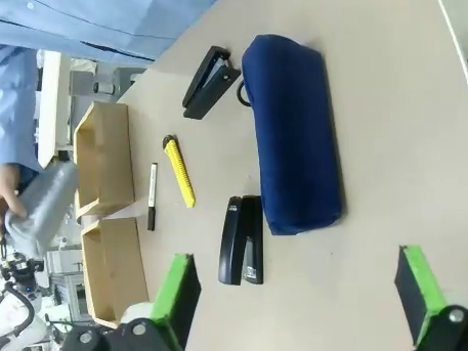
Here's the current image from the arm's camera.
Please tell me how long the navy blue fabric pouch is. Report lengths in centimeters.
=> 20.2 cm.
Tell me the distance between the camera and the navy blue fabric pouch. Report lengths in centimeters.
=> 36.8 cm.
